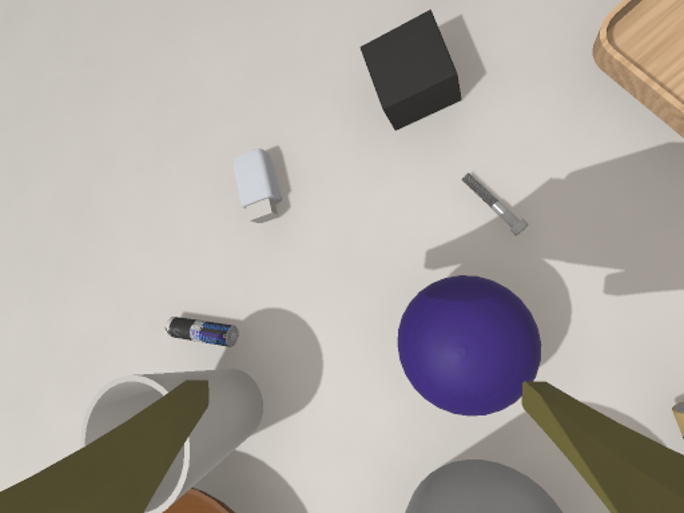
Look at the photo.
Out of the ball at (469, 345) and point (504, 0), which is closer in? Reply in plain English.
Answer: When the ball at (469, 345) and point (504, 0) are compared by distance to the camera, the closer is the ball at (469, 345).
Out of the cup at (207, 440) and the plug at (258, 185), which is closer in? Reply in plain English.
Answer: When the cup at (207, 440) and the plug at (258, 185) are compared by distance to the camera, the closer is the cup.
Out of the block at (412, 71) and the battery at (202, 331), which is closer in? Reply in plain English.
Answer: When the block at (412, 71) and the battery at (202, 331) are compared by distance to the camera, the closer is the block.
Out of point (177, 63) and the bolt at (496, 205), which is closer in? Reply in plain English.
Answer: When point (177, 63) and the bolt at (496, 205) are compared by distance to the camera, the closer is the bolt at (496, 205).
